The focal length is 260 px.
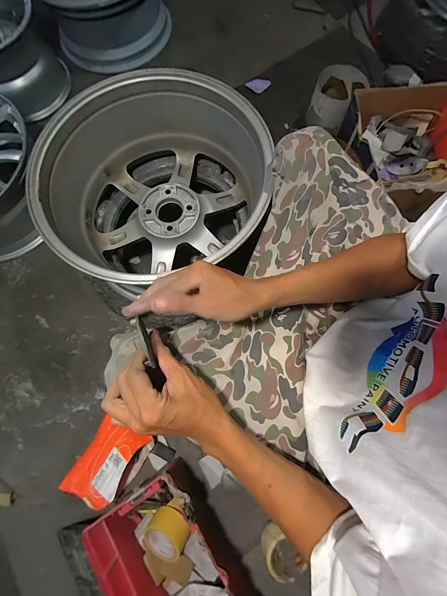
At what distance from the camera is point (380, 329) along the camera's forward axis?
13.98 inches

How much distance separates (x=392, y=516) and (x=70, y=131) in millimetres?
764

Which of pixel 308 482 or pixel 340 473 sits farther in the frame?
pixel 308 482

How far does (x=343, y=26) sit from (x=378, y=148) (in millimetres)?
647

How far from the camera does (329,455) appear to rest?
0.967 feet

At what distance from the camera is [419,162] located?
753 mm

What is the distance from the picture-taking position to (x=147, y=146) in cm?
67.4

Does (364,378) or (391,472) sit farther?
(364,378)

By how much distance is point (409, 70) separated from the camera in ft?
2.612

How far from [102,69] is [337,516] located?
1501 millimetres

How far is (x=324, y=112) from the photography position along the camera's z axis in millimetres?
793

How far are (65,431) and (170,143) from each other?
2.716 ft

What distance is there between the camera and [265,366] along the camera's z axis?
0.394 m

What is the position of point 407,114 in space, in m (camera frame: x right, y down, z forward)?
(0.560, -0.556, 0.788)

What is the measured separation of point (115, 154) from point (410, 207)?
0.795 metres

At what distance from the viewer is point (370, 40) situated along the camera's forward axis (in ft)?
3.307

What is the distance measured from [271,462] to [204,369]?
13.3 cm

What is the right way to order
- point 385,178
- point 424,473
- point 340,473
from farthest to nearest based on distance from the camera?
point 385,178, point 340,473, point 424,473

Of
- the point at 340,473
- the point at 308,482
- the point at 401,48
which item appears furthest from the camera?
the point at 401,48

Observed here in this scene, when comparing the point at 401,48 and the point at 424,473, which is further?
the point at 401,48

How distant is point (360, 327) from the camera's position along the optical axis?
0.373 meters

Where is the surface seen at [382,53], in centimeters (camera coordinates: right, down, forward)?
(60.5, -93.1, 98.9)

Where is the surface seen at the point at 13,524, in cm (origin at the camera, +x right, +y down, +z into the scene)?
(-52.6, 56.8, 65.1)
